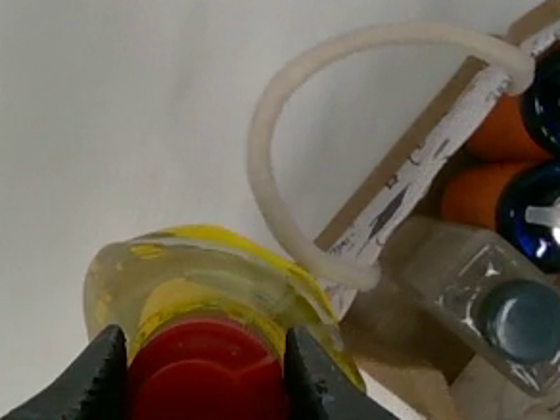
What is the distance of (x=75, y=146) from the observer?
0.492 m

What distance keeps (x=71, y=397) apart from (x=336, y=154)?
40.6 cm

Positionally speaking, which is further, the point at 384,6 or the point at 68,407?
the point at 384,6

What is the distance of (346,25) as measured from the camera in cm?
49.4

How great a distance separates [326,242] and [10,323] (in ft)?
0.720

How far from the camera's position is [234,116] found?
0.495 metres

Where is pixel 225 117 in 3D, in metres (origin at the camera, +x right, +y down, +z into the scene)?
(-0.037, -0.060, 0.494)

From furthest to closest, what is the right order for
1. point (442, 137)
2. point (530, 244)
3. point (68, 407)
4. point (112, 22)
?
1. point (112, 22)
2. point (442, 137)
3. point (530, 244)
4. point (68, 407)

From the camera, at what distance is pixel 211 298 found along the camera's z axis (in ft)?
0.517

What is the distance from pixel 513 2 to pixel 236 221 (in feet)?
0.742

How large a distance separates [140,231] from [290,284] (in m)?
0.326

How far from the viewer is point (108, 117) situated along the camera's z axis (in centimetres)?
49.2

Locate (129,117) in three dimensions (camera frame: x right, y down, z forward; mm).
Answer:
(-100, -61, 493)

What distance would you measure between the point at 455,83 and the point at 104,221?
0.804 ft

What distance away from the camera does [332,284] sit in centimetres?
32.9

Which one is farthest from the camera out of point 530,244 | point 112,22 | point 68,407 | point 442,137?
point 112,22

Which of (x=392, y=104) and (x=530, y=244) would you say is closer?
(x=530, y=244)

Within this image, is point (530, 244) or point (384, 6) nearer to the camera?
point (530, 244)

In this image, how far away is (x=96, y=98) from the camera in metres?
0.492

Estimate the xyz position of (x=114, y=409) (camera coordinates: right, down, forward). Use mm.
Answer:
(-26, 32, 116)

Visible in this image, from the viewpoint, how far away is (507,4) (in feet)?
1.627

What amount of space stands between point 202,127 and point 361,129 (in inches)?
4.09

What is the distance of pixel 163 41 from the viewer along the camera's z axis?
0.492 metres
